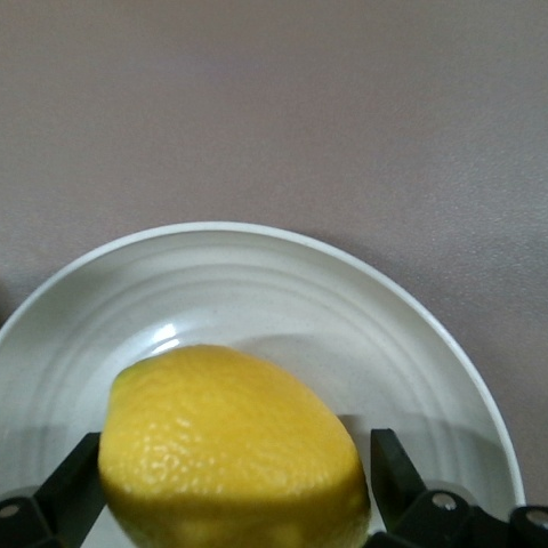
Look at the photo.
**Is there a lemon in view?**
yes

